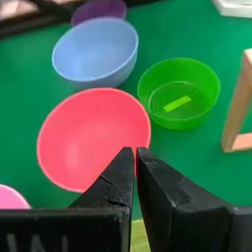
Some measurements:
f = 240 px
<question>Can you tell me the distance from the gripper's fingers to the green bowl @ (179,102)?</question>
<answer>297 mm away.</answer>
